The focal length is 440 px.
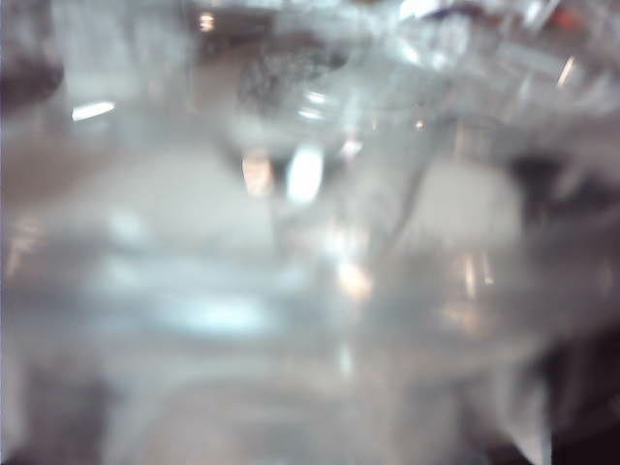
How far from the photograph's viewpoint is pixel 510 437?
0.569 ft

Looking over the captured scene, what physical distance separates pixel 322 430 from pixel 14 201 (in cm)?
25.2

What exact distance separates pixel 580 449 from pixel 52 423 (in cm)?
20.0

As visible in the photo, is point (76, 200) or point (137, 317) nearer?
point (137, 317)

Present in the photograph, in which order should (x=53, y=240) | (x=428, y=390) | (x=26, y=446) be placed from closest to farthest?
(x=26, y=446), (x=428, y=390), (x=53, y=240)

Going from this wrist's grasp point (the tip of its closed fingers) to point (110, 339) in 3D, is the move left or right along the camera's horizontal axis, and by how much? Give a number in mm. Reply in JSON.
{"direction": "left", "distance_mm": 85}

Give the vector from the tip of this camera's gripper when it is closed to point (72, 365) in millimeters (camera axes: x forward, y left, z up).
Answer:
(93, 95, -18)

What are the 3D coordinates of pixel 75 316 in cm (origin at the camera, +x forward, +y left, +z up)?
(21.1, 11.6, -4.0)

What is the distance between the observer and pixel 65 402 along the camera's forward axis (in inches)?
6.82

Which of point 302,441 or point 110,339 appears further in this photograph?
point 110,339

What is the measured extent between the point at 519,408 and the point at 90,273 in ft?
0.717

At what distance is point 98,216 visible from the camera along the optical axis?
282mm

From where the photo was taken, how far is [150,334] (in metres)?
0.203

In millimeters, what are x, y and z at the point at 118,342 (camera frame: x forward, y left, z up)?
(200, 90, -49)

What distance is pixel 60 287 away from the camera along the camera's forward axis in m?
0.227

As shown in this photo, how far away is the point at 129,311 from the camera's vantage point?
0.216 m

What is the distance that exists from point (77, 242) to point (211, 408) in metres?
0.146

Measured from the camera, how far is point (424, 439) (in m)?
0.173

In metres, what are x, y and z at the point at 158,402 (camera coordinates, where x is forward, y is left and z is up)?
(0.173, 0.062, -0.066)

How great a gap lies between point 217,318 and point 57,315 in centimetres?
7.5

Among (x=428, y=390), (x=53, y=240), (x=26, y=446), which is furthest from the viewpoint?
(x=53, y=240)

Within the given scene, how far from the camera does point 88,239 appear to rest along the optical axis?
0.858ft

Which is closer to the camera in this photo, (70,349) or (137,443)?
(137,443)

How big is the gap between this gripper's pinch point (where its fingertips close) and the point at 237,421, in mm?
85

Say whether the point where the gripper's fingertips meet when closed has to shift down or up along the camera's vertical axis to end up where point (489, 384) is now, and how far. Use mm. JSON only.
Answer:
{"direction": "down", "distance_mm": 28}

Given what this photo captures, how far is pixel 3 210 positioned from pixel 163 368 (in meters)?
0.178

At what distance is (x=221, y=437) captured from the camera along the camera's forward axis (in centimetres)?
16.5
